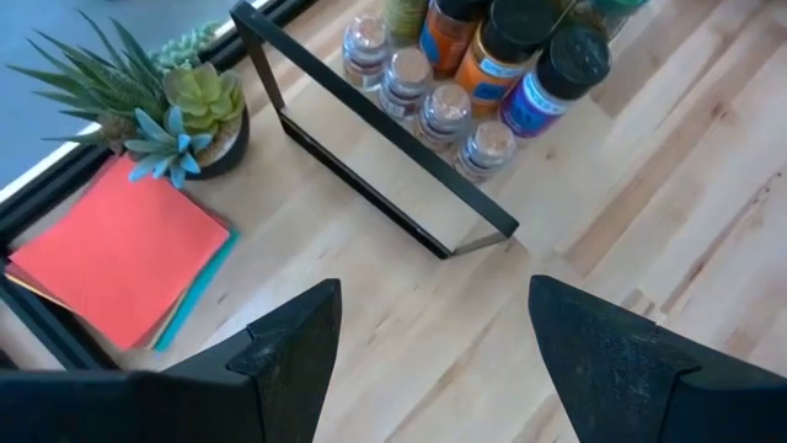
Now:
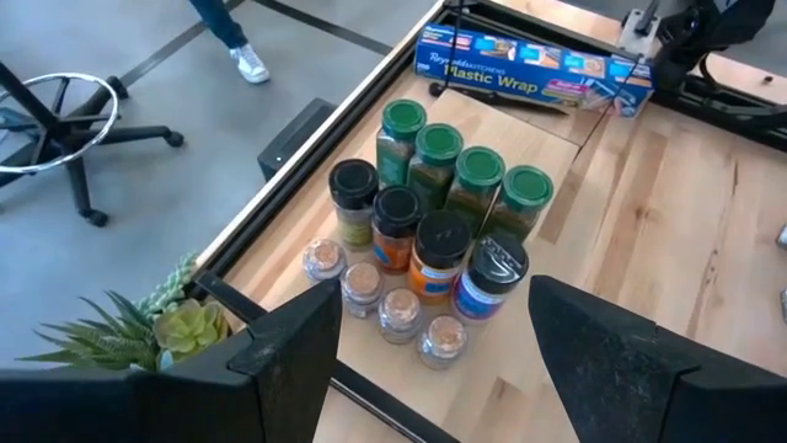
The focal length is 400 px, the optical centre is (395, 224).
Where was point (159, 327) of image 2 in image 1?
[169, 83]
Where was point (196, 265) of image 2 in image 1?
[215, 35]
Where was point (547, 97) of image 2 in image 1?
out of view
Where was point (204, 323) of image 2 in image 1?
[220, 91]
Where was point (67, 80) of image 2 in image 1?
out of view
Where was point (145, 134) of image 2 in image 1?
out of view
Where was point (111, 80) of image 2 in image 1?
out of view
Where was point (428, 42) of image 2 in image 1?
out of view
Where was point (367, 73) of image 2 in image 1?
out of view
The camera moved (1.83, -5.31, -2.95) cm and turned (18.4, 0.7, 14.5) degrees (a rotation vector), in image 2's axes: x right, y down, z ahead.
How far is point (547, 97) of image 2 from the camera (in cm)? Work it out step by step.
Same point in image 1: out of view, so can't triangulate
Depth by eye: about 60.8 cm
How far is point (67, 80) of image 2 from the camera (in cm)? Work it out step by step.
Same point in image 1: out of view, so can't triangulate
Depth by eye: about 147.8 cm
